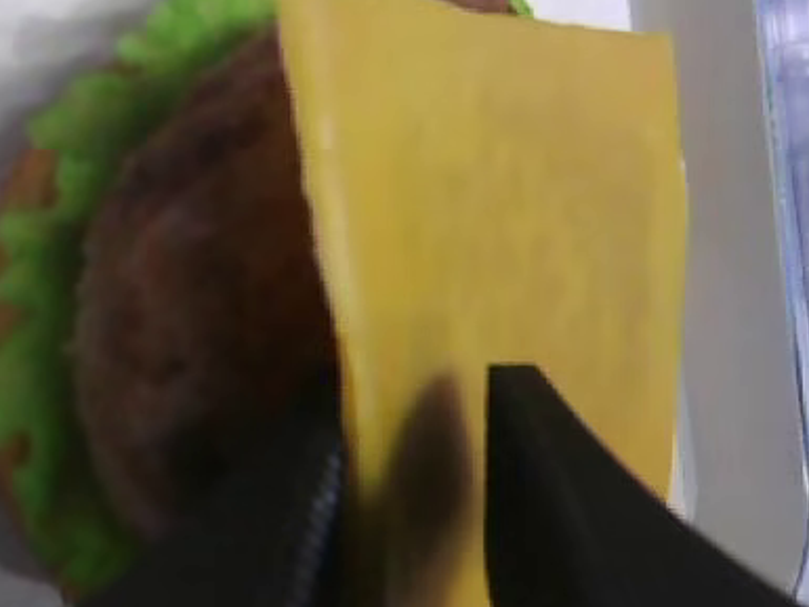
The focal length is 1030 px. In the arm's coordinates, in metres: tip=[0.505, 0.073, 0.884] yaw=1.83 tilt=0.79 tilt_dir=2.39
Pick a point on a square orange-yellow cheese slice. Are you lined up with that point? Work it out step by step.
Square orange-yellow cheese slice: at (478, 206)
Where the gripper would land, going straight down: (427, 439)
Error right in the image ≈ 0.005 m
Error up in the image ≈ 0.028 m
Image right, in the arm's axes = (cos(yaw), sin(yaw)) = (cos(1.83), sin(1.83)) = (-0.256, 0.967)
Image up, in the arm's axes = (-sin(yaw), cos(yaw)) = (-0.967, -0.256)
Move = error right · image right + error up · image up = 0.005 · (-0.256, 0.967) + 0.028 · (-0.967, -0.256) = (-0.028, -0.002) m
Target = tip + move = (0.505, 0.073) + (-0.028, -0.002) = (0.477, 0.071) m
Distance to move = √((-0.028)² + (-0.002)²) = 0.028 m
Lined up (within 0.02 m)? 0.028 ≥ 0.02, so no
